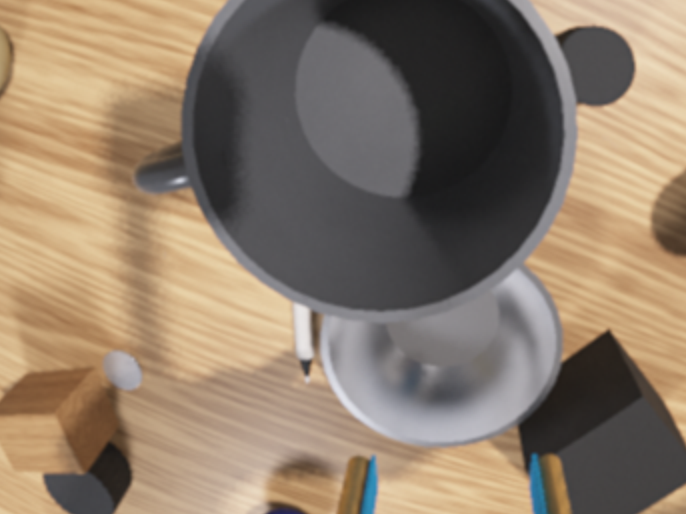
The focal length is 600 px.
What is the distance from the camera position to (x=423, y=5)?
212 millimetres

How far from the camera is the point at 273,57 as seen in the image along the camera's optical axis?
0.611 ft

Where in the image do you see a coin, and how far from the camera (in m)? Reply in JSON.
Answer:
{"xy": [123, 369], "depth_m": 0.298}

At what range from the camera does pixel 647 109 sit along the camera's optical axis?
215 mm

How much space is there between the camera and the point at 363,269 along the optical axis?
0.17 metres

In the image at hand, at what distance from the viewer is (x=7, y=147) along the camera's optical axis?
0.870ft

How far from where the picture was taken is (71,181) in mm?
266

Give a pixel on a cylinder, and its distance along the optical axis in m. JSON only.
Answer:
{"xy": [597, 65], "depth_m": 0.192}

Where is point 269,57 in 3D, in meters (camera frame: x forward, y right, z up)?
(0.182, -0.024, 0.062)

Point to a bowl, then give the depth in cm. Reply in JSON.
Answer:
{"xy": [451, 365], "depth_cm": 26.5}

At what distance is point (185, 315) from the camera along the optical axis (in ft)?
0.92

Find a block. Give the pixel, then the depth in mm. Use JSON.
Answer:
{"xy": [55, 421], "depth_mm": 263}

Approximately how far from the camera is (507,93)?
21.9cm

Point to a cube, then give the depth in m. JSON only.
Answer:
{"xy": [609, 437], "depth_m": 0.208}

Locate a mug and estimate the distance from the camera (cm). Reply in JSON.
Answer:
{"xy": [375, 127], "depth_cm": 23.2}
